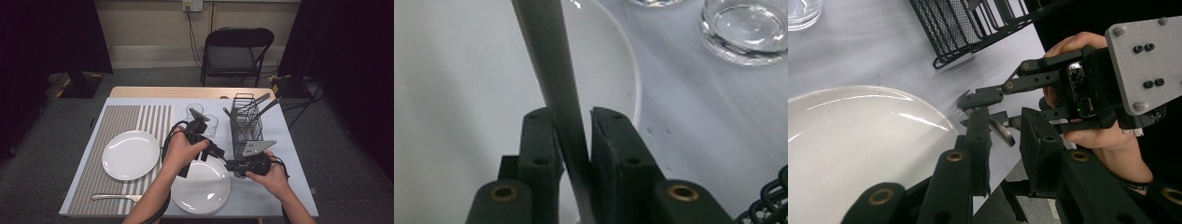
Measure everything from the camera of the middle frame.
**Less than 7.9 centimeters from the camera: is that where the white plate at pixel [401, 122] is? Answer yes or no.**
no

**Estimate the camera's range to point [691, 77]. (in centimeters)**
21.1 centimeters

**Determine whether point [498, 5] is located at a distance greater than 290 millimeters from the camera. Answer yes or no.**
no

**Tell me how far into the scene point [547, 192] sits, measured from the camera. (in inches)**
2.8 inches

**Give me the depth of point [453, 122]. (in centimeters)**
18.0 centimeters

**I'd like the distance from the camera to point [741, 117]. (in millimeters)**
196 millimeters

